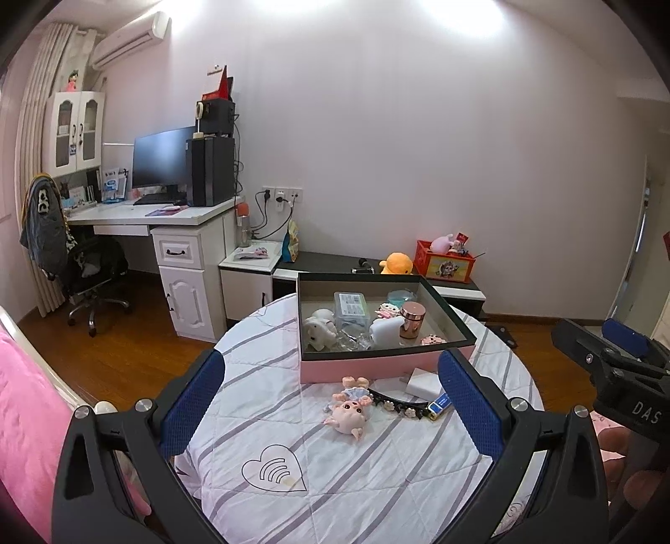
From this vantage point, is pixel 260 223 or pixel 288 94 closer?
pixel 288 94

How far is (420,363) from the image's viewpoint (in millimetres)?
356

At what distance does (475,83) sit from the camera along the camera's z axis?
107.1 centimetres

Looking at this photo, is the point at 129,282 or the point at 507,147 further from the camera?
the point at 129,282

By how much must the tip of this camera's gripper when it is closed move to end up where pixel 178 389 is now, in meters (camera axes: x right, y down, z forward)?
(-0.052, 0.005, -0.059)

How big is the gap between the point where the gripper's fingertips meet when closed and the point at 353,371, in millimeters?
236

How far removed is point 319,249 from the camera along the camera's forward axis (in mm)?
1611

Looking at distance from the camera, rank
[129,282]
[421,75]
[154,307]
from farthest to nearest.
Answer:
1. [129,282]
2. [154,307]
3. [421,75]

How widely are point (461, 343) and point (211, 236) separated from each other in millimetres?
1178

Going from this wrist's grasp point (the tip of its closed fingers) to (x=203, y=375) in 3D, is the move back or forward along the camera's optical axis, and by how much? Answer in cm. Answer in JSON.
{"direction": "back", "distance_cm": 4.4}

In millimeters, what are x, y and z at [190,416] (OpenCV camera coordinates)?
(-49, 50, 71)

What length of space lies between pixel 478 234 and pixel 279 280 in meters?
1.285

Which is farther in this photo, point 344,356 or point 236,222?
point 236,222

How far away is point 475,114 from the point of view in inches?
45.70

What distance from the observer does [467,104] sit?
114.3 centimetres

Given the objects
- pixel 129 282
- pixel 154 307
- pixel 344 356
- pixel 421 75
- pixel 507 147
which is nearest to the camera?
pixel 344 356

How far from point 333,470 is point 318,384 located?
133mm

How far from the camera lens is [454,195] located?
1.399 metres

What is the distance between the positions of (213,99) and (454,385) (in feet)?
4.833

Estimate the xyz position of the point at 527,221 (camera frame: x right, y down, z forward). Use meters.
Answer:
(1.406, -0.385, 1.395)

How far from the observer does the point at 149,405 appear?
61mm

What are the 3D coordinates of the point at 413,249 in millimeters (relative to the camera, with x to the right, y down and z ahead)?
(534, -166, 1563)

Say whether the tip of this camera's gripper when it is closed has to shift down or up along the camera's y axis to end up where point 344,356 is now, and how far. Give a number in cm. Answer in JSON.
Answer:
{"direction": "down", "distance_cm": 7.2}

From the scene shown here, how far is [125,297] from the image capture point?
1.565 m

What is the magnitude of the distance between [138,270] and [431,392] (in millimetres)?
2332

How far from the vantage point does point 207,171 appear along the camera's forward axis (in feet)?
3.686

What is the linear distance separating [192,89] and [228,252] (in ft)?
3.813
